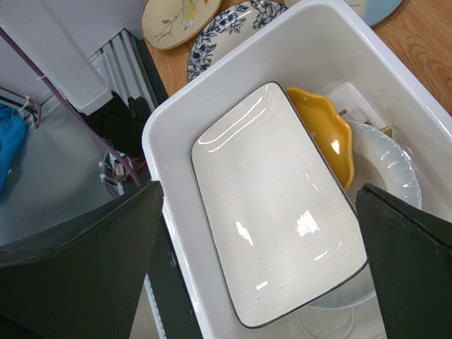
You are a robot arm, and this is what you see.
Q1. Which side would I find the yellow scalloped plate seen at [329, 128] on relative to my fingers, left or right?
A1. Going by the photo, right.

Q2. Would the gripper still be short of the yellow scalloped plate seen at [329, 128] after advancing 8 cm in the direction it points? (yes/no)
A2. Yes

